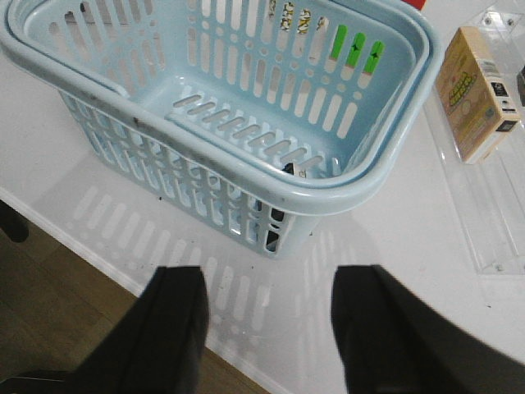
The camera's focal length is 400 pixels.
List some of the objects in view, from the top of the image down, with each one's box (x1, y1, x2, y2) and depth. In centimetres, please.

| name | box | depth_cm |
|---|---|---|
| light blue plastic basket | [0, 0, 442, 257] | 50.1 |
| clear plastic tray | [425, 0, 525, 275] | 48.3 |
| small cardboard box | [436, 26, 520, 163] | 46.6 |

